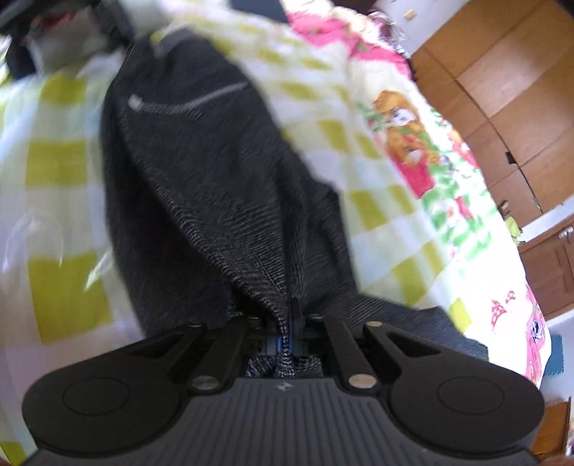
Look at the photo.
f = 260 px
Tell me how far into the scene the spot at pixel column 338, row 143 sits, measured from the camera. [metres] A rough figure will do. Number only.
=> 0.34
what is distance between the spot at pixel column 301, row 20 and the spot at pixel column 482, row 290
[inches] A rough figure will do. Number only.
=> 34
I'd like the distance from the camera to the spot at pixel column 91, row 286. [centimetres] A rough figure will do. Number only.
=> 14
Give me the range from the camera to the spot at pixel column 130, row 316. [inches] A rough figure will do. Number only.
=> 6
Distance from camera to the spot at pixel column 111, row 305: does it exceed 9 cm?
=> Yes.
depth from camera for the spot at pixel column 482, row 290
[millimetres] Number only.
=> 437
